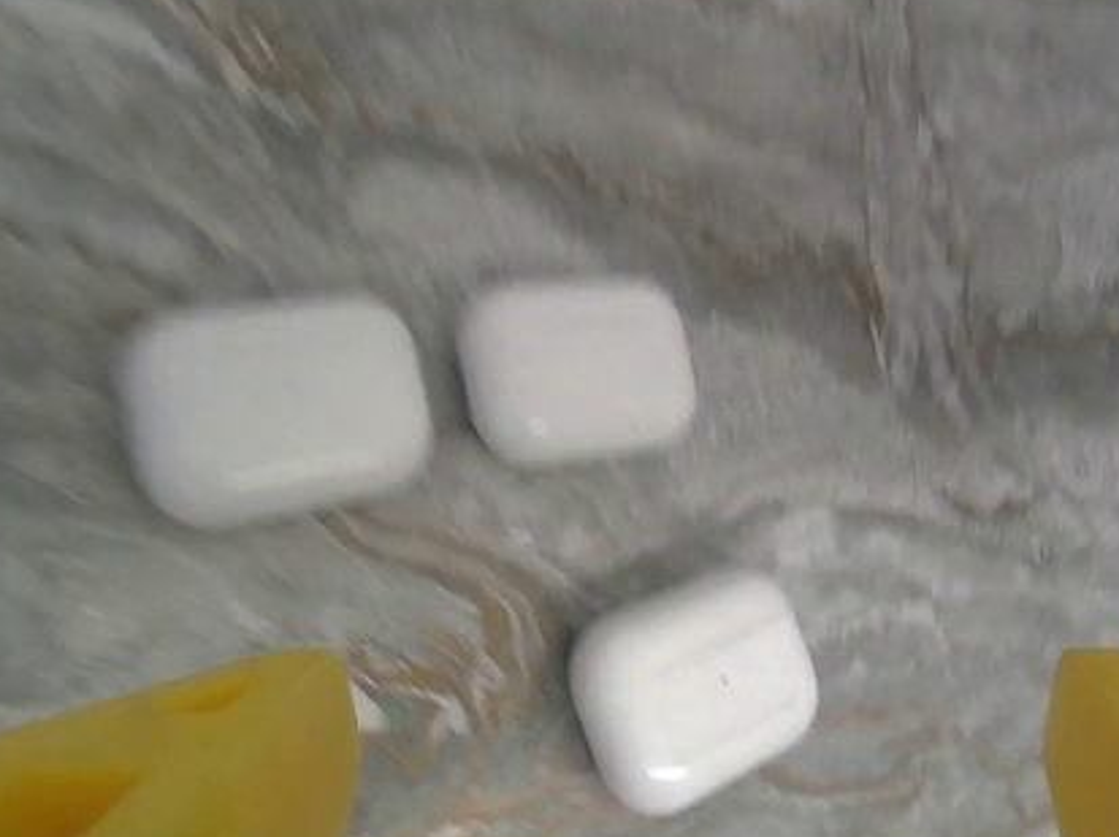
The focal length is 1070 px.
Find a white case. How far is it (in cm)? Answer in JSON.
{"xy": [692, 681], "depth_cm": 23.7}
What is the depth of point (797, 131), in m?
0.353
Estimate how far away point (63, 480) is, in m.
0.209
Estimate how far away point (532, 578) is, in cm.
25.0
